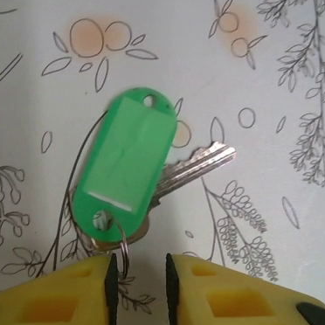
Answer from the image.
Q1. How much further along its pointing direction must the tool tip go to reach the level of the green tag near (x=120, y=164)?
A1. 2.1 centimetres.

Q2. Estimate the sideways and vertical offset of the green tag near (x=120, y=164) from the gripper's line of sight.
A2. Left by 0.7 centimetres, up by 2.1 centimetres.

